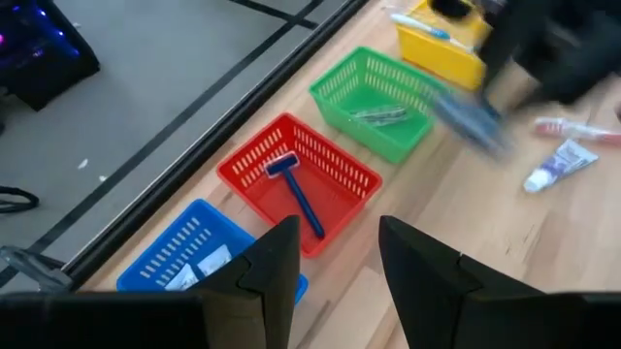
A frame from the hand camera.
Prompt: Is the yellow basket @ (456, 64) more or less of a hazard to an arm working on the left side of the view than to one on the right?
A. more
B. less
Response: B

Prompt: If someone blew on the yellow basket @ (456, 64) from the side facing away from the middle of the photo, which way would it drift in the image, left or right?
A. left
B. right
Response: A

